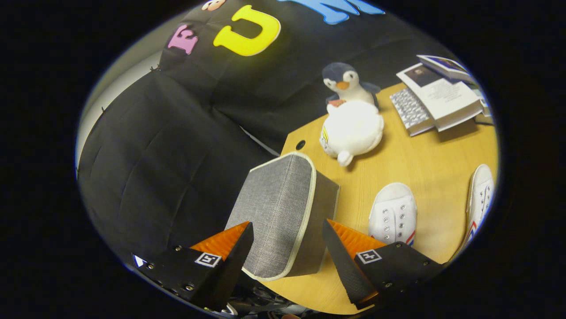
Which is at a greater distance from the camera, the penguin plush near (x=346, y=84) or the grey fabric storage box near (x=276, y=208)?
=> the penguin plush
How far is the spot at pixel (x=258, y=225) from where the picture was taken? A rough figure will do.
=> 22 cm
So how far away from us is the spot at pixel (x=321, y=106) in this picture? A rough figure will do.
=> 62 cm
